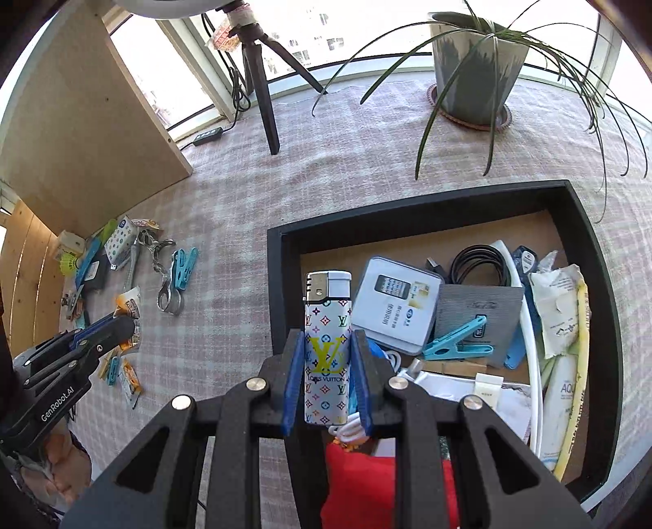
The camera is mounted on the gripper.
Taking depth into account, pixel (x=450, y=387) and pixel (x=513, y=382) are 0.089 meters apart.
Of the two, pixel (x=450, y=387) and pixel (x=267, y=337), the farther is pixel (x=267, y=337).
When pixel (x=540, y=238) and pixel (x=515, y=143) are compared by camera distance, the farther is pixel (x=515, y=143).
Pixel (x=234, y=332) is at a depth of 0.267 meters.
Pixel (x=513, y=382) is at a depth of 0.177 meters.
The real-world distance between pixel (x=234, y=332) and pixel (x=267, y=337) is approximately 0.043 meters.
Measured point to point, pixel (x=515, y=143) and pixel (x=297, y=281) are 0.381 meters apart.
Looking through the camera, pixel (x=297, y=281) is about 0.253 meters away.
